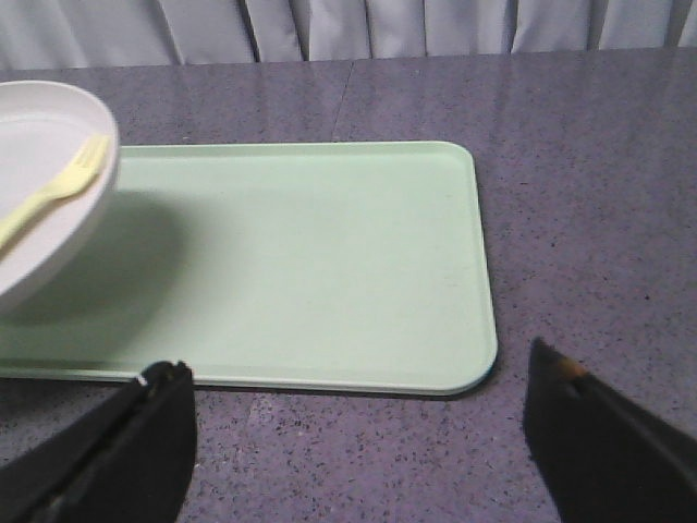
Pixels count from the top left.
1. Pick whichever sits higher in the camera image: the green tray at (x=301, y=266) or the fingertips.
The green tray at (x=301, y=266).
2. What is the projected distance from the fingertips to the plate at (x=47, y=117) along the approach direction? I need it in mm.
305 millimetres.
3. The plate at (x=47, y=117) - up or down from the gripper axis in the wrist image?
Up.
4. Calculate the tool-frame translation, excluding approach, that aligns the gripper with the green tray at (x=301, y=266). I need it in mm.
Left: 36 millimetres / down: 76 millimetres.
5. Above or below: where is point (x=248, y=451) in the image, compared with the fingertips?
Below.
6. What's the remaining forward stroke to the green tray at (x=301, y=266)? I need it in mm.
257 millimetres.
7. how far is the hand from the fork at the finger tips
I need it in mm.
305 millimetres.
